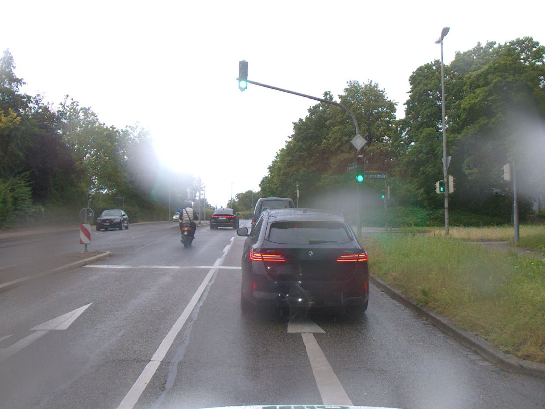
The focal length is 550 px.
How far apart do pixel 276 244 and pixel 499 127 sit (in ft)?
119

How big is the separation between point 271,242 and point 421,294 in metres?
2.79

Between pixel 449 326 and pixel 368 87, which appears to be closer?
pixel 449 326

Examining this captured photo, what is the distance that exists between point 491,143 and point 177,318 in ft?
122

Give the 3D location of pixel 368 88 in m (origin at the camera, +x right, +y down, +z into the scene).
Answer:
(10.25, -11.72, 58.39)

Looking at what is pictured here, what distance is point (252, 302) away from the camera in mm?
7178

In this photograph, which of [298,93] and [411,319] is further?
[298,93]

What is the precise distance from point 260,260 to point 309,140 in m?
58.7

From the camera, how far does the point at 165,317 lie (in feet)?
25.6

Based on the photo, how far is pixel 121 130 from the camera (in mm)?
77471

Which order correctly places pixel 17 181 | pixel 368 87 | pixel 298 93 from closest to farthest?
pixel 298 93
pixel 17 181
pixel 368 87

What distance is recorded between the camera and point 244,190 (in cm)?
730

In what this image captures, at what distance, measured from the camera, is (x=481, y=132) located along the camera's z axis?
144ft

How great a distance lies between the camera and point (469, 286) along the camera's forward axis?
7942 millimetres

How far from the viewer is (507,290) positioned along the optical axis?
23.7 ft

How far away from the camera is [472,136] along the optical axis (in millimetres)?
49766

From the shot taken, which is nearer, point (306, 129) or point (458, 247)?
point (458, 247)

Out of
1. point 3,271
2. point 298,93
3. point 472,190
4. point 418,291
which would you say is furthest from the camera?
point 472,190

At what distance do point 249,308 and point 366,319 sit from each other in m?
1.55

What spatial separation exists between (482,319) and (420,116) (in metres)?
44.9

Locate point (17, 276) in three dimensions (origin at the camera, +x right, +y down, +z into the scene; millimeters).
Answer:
(-5209, 1407, 11311)

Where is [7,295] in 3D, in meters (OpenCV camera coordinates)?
(-4.60, 1.51, 9.60)

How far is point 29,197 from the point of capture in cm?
3486
